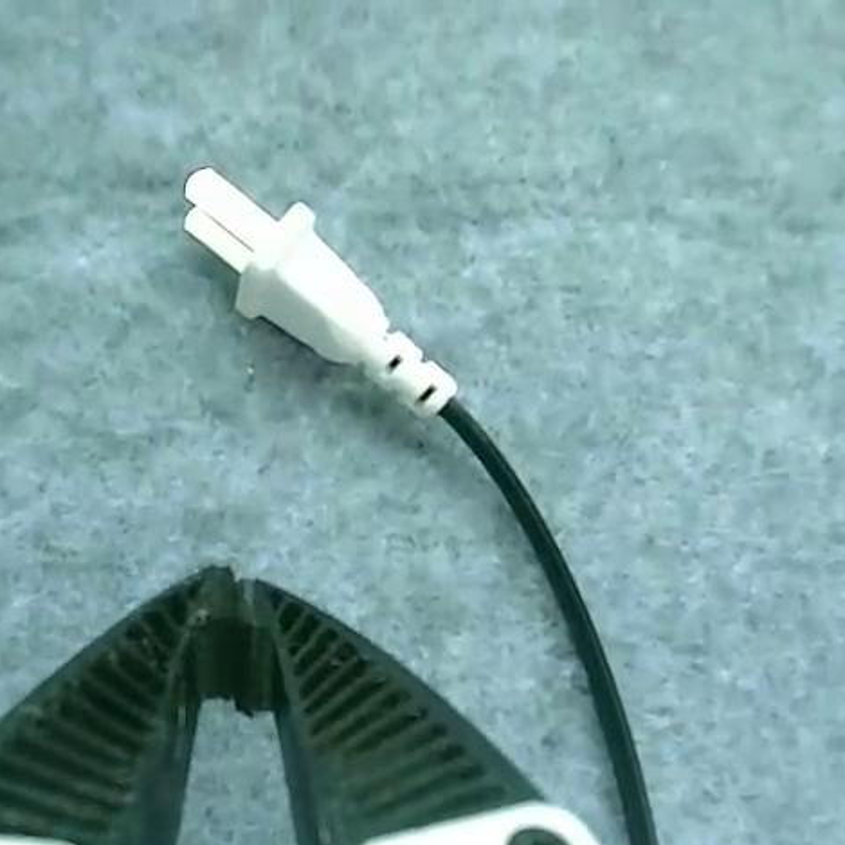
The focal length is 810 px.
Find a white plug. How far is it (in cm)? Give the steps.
Pixel: (298, 287)
Endpoints: (198, 171), (374, 379)
Size in pixels = √((374 - 198)² + (379 - 171)²) = 272 px
Physical size ≈ 4.3 cm
Distance from the camera = focal length · physical size / size in pixels = 810 · 4.3 / 272 = 12.8 cm
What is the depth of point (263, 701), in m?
0.108
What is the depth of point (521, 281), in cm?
14.8
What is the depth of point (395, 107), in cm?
15.1
